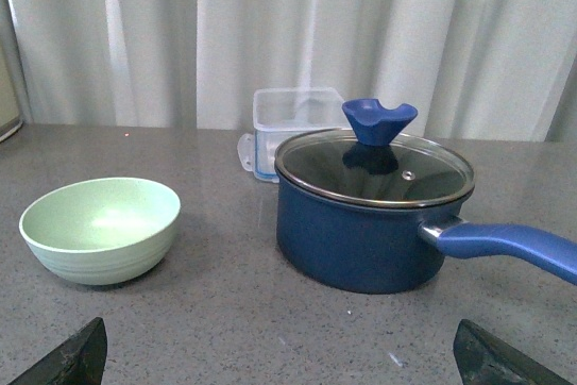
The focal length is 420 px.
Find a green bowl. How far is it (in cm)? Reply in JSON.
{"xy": [101, 230], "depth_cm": 41.8}
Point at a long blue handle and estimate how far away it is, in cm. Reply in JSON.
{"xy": [549, 251], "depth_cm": 24.3}
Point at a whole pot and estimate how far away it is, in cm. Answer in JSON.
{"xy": [384, 205], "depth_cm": 30.2}
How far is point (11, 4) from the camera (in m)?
0.65
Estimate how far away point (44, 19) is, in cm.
66.3
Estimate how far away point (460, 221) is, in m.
0.31
